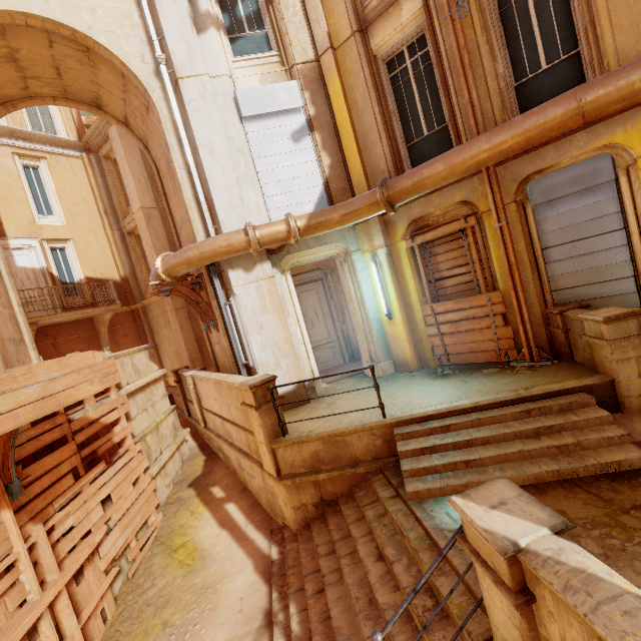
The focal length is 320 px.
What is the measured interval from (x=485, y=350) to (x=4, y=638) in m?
8.58

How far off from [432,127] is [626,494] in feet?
23.7

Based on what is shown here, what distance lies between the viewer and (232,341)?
7512mm

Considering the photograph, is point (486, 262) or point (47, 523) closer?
point (47, 523)

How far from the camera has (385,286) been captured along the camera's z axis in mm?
7895

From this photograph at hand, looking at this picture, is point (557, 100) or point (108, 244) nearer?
point (557, 100)

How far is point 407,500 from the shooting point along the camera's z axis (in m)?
4.49

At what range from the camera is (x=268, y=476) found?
6238 mm

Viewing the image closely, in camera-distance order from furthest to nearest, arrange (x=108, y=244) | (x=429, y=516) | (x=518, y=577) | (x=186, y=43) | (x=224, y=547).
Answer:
(x=108, y=244), (x=186, y=43), (x=224, y=547), (x=429, y=516), (x=518, y=577)

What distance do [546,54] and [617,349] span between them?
5275 millimetres

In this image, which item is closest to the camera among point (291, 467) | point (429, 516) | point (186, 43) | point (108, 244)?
point (429, 516)

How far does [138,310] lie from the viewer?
16.8m

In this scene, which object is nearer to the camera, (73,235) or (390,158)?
(390,158)

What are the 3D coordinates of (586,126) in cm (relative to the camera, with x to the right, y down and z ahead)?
(433, -316, 522)

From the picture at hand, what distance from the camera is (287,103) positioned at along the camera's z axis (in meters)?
7.60

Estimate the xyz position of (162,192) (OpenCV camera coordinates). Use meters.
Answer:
(-4.69, -3.80, 9.53)

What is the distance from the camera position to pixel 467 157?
5422 mm

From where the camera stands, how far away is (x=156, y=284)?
770cm

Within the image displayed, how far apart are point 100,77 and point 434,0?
7755 millimetres

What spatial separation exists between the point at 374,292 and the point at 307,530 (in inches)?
210

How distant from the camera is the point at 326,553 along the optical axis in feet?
16.6

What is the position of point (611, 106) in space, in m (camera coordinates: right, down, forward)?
(3.93, -2.89, 4.33)

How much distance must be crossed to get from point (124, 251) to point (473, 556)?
61.2ft
